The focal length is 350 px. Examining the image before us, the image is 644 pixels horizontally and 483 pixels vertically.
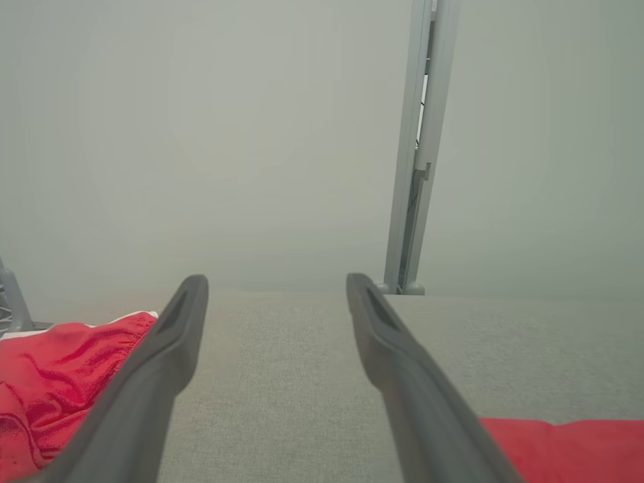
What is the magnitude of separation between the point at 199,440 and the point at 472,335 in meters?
0.30

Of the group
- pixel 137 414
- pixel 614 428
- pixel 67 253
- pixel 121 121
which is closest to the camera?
pixel 137 414

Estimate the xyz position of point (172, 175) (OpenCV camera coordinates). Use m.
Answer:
(-0.314, -0.138, 0.710)

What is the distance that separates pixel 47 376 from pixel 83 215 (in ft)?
1.95

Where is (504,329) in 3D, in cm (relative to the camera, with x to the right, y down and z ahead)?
(20.6, 10.1, 42.0)

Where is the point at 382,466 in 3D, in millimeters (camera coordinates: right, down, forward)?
(43, 159, 252)

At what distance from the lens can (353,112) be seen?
659 mm

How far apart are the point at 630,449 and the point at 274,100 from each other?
2.114 ft

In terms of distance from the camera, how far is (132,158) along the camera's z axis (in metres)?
0.70

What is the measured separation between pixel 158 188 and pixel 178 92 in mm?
206

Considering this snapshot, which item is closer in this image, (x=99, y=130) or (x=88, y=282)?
(x=99, y=130)

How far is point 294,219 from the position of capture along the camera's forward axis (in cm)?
74.5

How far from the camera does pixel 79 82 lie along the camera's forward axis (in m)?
0.64

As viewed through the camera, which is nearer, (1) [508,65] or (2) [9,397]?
(2) [9,397]

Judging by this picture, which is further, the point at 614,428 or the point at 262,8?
the point at 262,8

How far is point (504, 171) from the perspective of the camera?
27.63 inches

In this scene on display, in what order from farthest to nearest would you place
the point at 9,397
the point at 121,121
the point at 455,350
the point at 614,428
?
the point at 121,121
the point at 455,350
the point at 614,428
the point at 9,397

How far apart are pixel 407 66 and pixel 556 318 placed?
0.46 meters

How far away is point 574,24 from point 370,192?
1.425ft

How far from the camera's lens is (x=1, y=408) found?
21.8cm

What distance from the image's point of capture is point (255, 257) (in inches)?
30.77

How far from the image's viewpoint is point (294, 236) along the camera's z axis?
760mm

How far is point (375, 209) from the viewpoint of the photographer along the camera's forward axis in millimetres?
734
